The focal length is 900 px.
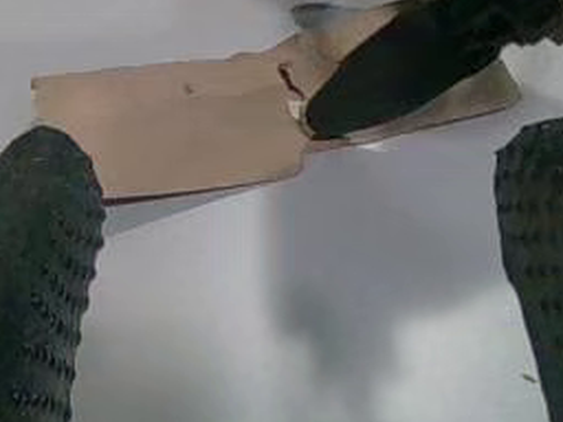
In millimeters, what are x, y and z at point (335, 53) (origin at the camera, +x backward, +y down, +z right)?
(-323, -57, 19)

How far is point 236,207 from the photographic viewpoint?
0.913 ft

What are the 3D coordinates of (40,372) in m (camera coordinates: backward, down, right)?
(-0.076, 0.013, -0.020)

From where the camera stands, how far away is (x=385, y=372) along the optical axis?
0.792ft

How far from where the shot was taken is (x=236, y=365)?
0.24 m

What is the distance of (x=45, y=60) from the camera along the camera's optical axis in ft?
1.07

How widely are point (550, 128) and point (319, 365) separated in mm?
153

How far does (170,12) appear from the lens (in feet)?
1.12

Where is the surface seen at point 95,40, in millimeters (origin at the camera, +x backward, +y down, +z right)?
(-333, -65, -70)

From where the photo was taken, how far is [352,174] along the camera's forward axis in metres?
0.28

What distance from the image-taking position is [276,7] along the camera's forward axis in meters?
0.34

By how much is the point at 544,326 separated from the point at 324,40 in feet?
0.81

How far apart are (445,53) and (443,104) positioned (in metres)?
0.04

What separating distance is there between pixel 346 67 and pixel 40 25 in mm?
129

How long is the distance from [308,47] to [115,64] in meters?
0.07

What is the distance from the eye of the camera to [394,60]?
10.91 inches

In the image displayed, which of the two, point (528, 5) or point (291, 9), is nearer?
point (528, 5)

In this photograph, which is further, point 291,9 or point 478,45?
point 291,9

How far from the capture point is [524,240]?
0.10m
